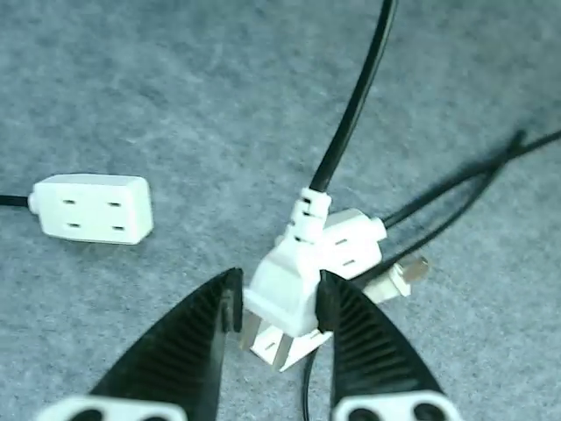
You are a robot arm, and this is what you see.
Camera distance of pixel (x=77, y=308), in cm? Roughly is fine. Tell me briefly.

23 cm from the camera.

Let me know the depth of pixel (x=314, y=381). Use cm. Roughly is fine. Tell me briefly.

Maybe 25 cm.

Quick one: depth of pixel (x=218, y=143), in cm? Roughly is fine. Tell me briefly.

Around 21 cm.

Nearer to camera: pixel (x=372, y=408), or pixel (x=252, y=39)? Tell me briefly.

The closer one is pixel (x=372, y=408).

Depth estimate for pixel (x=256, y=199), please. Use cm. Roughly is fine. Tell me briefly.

About 22 cm from the camera.

